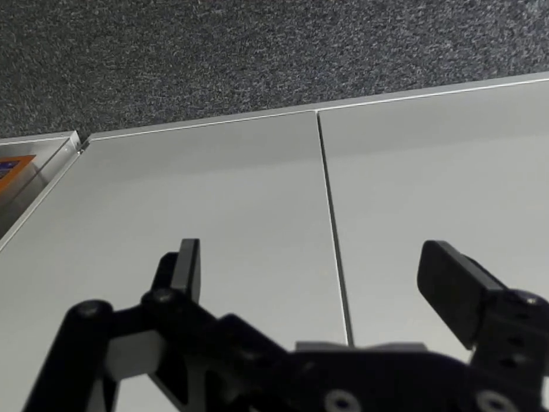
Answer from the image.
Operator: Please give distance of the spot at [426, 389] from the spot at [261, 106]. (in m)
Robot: Around 1.037m.
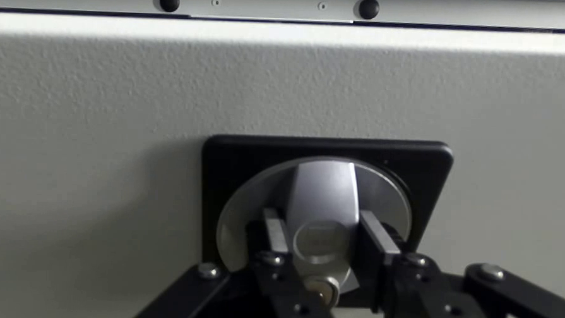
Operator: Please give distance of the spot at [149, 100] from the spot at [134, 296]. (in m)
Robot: Around 0.098m.
